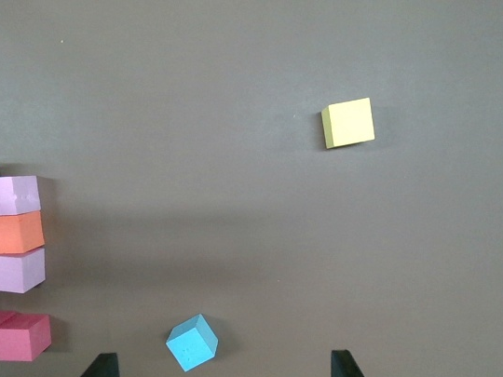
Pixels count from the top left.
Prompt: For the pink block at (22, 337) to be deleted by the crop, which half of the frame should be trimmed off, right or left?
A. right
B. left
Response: B.

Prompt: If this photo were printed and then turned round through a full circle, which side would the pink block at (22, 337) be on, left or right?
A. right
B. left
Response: B.

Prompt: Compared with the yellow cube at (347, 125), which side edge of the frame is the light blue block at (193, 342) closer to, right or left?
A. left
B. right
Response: A.

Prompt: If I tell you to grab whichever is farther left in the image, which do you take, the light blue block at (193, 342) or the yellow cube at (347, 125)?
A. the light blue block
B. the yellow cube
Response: A.

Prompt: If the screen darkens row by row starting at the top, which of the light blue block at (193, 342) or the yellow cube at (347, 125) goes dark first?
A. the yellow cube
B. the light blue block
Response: A.

